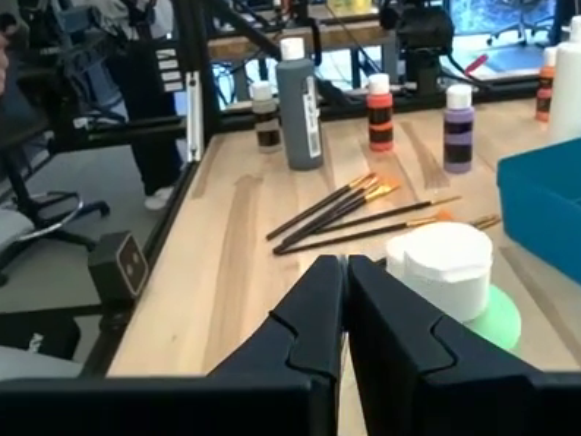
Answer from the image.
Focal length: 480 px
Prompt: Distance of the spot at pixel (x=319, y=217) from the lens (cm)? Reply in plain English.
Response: The picture puts the spot at pixel (x=319, y=217) at a depth of 50.2 centimeters.

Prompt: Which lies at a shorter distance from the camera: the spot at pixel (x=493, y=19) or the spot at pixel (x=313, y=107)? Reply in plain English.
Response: The nearer to the camera, of the spot at pixel (x=493, y=19) and the spot at pixel (x=313, y=107), is the spot at pixel (x=313, y=107).

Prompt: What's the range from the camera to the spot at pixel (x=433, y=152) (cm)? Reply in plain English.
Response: Measured from the camera, the spot at pixel (x=433, y=152) is 61.8 centimeters away.

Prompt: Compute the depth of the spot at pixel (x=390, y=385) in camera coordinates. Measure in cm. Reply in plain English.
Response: In camera coordinates, the spot at pixel (x=390, y=385) has a depth of 7.3 centimeters.

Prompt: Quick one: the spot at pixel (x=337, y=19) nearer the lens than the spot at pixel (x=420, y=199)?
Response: no

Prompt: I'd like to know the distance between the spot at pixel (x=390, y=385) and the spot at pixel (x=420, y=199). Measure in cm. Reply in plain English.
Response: Taking depth into account, the spot at pixel (x=390, y=385) and the spot at pixel (x=420, y=199) are 46.2 centimeters apart.

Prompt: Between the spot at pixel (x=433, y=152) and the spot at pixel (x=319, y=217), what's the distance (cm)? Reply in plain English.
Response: The spot at pixel (x=319, y=217) lies at a distance from the spot at pixel (x=433, y=152) of about 21.4 centimeters.

